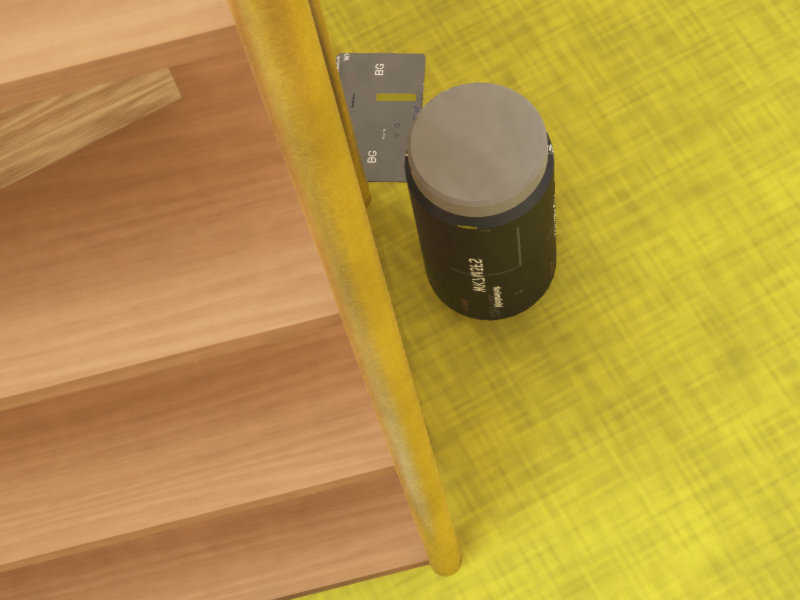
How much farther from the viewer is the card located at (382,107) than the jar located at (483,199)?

18.9 centimetres.

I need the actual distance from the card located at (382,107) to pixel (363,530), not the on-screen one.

25.8 centimetres.

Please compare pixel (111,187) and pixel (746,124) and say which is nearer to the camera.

Pixel (111,187).

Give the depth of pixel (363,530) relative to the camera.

81.9 centimetres.

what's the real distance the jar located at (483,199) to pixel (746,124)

23.3 centimetres.

